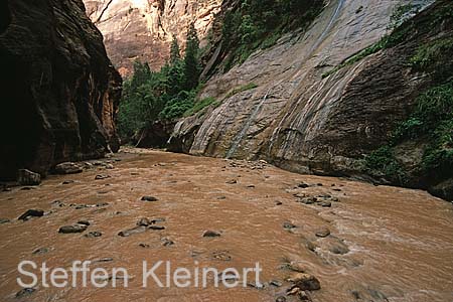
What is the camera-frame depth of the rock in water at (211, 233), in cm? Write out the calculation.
Edge pixels: (202, 234), (221, 234)
Actual size across the line of sight ≈ 20.9 cm
Size in the image = 221 − 202 = 19 px
Focal length ≈ 280 px
Distance from the camera = focal length × actual size ÷ size in the image = 280 × 20.9 ÷ 19 = 308.0 cm
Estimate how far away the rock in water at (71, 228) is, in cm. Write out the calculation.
Edge pixels: (58, 230), (87, 227)
Actual size across the line of sight ≈ 35.4 cm
Size in the image = √((87 − 58)² + (230 − 227)²) = 29 px
Distance from the camera = focal length × actual size ÷ size in the image = 280 × 35.4 ÷ 29 = 341.8 cm
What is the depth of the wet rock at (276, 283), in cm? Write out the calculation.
Edge pixels: (269, 281), (281, 285)
Actual size across the line of sight ≈ 10.3 cm
Size in the image = √((281 − 269)² + (285 − 281)²) = 13 px
Distance from the camera = focal length × actual size ÷ size in the image = 280 × 10.3 ÷ 13 = 221.8 cm
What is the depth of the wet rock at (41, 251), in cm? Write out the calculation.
Edge pixels: (32, 252), (49, 249)
Actual size across the line of sight ≈ 17.2 cm
Size in the image = √((49 − 32)² + (252 − 249)²) = 17 px
Distance from the camera = focal length × actual size ÷ size in the image = 280 × 17.2 ÷ 17 = 283.3 cm
